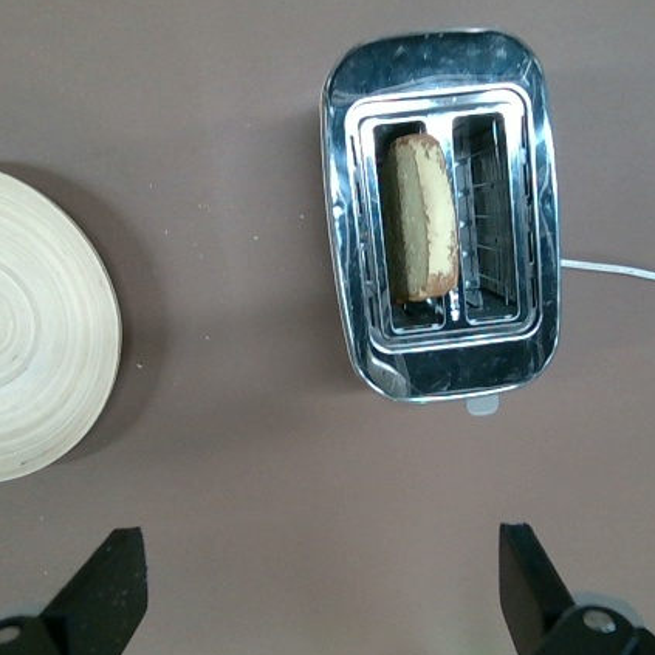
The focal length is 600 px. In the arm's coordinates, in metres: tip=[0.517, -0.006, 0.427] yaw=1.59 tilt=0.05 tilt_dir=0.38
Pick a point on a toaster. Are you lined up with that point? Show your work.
Toaster: pixel (454, 369)
Where the gripper would land: (340, 310)
Error right in the picture: about 0.080 m
Error up in the picture: about -0.016 m
Picture right, in the arm's axes = (cos(yaw), sin(yaw)) = (cos(1.59), sin(1.59)) = (-0.019, 1.000)
Picture up, in the arm's axes = (-sin(yaw), cos(yaw)) = (-1.000, -0.019)
Move = error right * picture right + error up * picture up = 0.080 * (-0.019, 1.000) + (-0.016) * (-1.000, -0.019) = (0.014, 0.080) m
Goal = tip + move = (0.517, -0.006) + (0.014, 0.080) = (0.531, 0.074) m
Distance to move = sqrt(0.014^2 + 0.080^2) = 0.081 m
Lined up (within 0.02 m)? 0.081 >= 0.02, so no
